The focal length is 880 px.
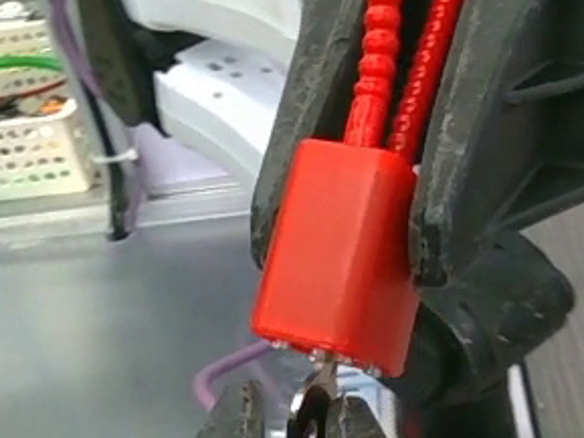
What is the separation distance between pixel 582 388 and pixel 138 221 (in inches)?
15.47

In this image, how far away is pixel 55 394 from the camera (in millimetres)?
591

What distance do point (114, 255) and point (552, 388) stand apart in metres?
0.37

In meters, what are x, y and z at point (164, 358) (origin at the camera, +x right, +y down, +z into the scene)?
(-0.088, 0.098, 0.603)

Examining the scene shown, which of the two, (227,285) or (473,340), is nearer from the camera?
(473,340)

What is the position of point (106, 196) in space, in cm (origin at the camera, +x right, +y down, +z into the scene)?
(-16.4, -1.8, 78.4)

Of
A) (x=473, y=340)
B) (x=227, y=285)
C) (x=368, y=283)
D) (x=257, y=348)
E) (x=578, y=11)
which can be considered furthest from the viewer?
(x=227, y=285)

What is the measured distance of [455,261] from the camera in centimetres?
13.0

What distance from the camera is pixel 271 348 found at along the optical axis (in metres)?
0.59

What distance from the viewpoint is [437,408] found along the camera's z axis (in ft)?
1.43

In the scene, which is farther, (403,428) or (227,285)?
(227,285)

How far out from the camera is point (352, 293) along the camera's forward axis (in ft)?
0.40

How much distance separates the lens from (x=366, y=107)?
5.19 inches

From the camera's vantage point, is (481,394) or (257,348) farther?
(257,348)

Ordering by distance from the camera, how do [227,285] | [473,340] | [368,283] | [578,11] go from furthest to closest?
[227,285]
[473,340]
[578,11]
[368,283]

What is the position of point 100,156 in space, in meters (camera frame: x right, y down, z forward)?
(-0.158, -0.050, 0.739)

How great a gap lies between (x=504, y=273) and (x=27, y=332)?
1.274ft

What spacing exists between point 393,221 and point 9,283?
2.068 feet

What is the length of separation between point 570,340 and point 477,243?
446 millimetres

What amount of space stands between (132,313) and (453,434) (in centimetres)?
28.6

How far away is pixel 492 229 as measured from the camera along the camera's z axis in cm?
14.9

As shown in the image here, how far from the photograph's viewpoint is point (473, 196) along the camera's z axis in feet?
0.44

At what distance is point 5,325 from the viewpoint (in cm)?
66.2
